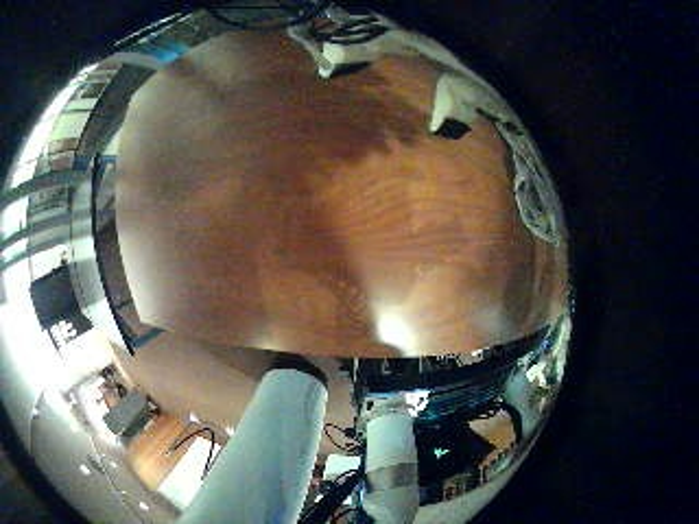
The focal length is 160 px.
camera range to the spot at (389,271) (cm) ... 13.0
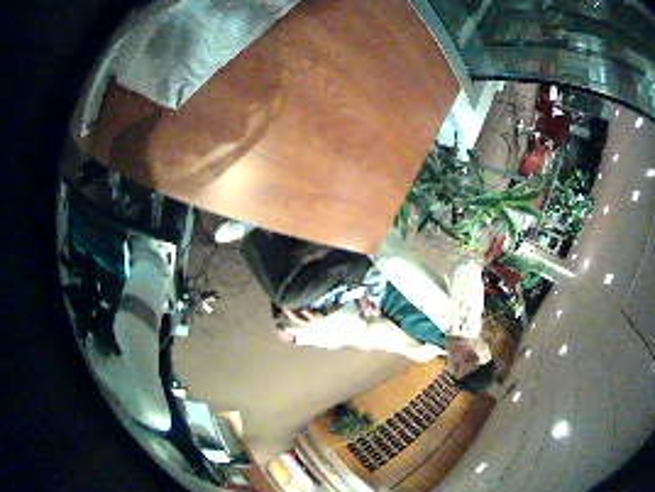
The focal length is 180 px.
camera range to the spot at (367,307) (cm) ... 80.3
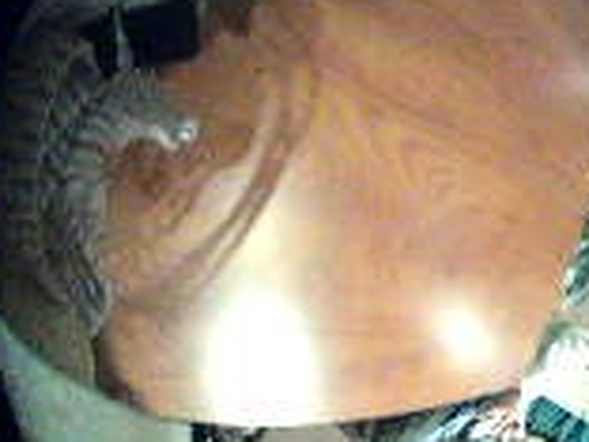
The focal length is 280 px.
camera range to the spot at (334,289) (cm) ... 24.9
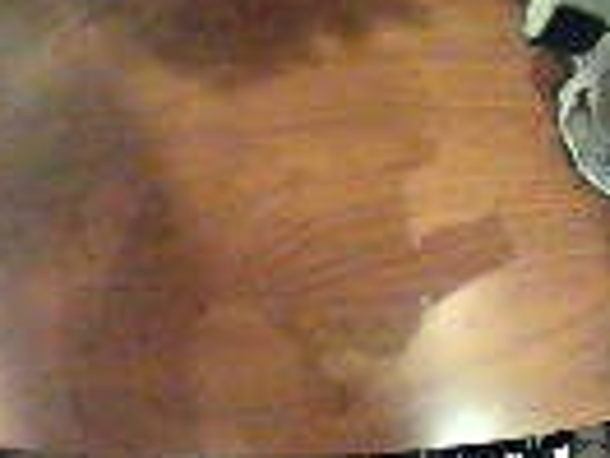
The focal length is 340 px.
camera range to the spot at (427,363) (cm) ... 21.4
